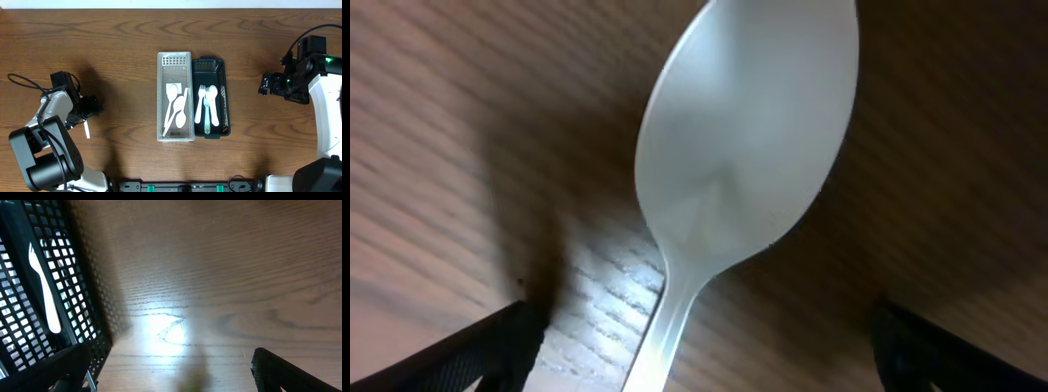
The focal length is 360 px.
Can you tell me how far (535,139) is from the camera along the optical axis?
0.264 ft

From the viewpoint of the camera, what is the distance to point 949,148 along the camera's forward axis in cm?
8.0

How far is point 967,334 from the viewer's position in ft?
0.321

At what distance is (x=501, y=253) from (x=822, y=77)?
8.6 cm

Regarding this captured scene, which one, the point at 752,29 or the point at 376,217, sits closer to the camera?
the point at 752,29

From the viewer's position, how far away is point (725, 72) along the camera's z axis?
67mm

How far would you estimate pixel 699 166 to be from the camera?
76 mm

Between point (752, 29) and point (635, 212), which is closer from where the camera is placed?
point (752, 29)

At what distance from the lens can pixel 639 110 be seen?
7.8 centimetres

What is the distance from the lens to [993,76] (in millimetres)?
74

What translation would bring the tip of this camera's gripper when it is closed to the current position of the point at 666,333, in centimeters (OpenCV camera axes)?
(-0.9, 0.4, 0.3)

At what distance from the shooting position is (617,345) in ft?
0.329

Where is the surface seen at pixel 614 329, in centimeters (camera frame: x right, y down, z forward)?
(-2.4, 3.7, 9.8)

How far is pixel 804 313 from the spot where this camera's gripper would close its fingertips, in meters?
0.029

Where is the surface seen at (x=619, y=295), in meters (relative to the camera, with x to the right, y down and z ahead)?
(-0.022, 0.026, 0.094)

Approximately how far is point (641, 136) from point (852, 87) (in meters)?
0.042

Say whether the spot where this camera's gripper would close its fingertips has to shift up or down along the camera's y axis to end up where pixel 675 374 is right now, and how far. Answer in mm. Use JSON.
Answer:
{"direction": "down", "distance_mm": 19}

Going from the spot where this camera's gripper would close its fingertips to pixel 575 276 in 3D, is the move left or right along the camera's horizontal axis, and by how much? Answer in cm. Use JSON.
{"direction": "left", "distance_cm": 3.2}

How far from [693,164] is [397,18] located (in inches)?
2.68

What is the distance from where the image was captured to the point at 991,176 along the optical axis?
0.269 ft

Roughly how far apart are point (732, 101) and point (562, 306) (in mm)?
71

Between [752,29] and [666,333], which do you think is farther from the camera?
[666,333]

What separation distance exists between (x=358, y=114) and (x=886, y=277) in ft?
0.433

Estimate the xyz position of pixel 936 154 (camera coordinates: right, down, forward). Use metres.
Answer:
(0.054, -0.010, 0.080)

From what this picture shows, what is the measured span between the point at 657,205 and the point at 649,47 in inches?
1.34
